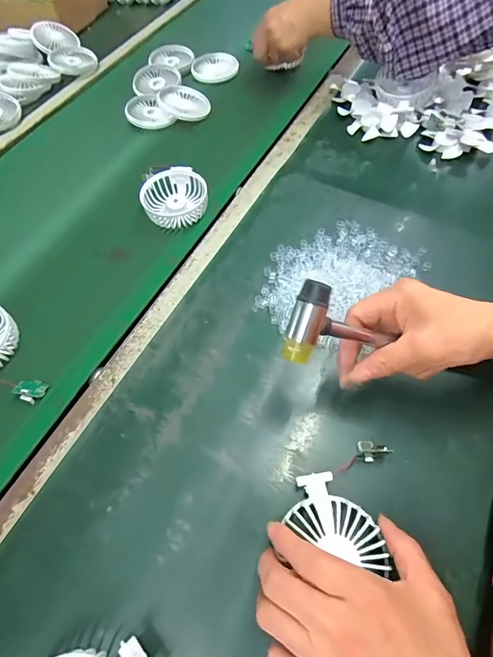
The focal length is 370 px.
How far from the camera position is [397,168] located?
0.526 metres

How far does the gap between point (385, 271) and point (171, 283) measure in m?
0.256

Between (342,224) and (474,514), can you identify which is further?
(342,224)

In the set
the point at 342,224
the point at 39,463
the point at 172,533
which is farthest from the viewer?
the point at 342,224

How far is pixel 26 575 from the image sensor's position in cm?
30.0

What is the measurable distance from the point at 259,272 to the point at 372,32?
379 mm

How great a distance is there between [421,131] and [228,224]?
34.0 centimetres

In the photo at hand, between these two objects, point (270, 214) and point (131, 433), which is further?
point (270, 214)

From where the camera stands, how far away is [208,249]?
0.471 meters

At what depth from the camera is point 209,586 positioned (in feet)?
0.962

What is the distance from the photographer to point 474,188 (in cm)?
49.9

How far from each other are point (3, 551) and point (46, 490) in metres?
0.053

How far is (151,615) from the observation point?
28.7cm

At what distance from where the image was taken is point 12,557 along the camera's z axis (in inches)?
12.09

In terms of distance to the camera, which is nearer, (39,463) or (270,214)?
(39,463)

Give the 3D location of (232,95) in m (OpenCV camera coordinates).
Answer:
(-0.026, -0.438, 0.686)

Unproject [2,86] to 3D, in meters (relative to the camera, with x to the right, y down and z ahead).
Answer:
(-0.428, -0.426, 0.642)

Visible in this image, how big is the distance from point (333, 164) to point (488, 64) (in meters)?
0.338

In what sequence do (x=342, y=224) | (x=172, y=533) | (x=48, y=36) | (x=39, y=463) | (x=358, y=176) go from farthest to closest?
(x=48, y=36) → (x=358, y=176) → (x=342, y=224) → (x=39, y=463) → (x=172, y=533)

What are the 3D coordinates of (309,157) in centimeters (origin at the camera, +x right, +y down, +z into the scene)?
(9.3, -25.4, 54.3)

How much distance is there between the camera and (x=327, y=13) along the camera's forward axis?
53.9 cm

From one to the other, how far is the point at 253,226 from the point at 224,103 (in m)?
0.342

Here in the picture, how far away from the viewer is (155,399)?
370 millimetres
